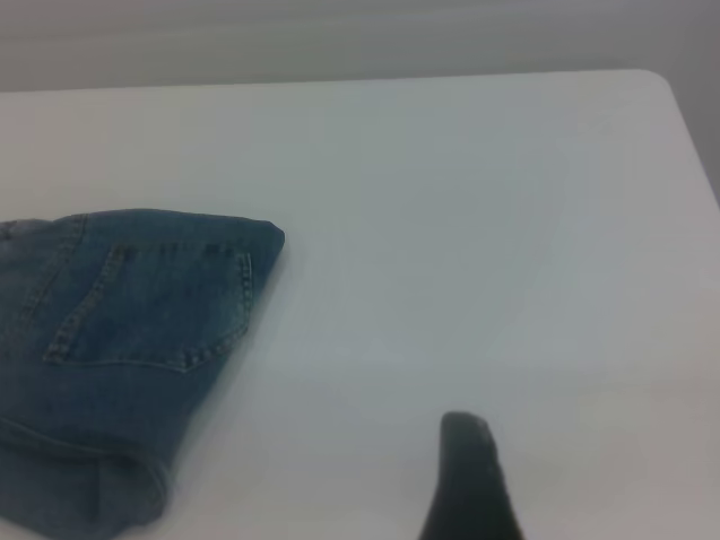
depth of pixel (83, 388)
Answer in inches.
The depth is 18.7 inches.
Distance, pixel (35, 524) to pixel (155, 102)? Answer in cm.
~43.1 centimeters
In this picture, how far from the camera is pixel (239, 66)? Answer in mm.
Approximately 778 millimeters.
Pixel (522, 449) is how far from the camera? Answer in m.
I'd say 0.427 meters.
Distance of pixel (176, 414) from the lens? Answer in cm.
It's about 45.7 centimeters away.
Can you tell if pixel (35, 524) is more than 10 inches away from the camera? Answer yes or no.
yes
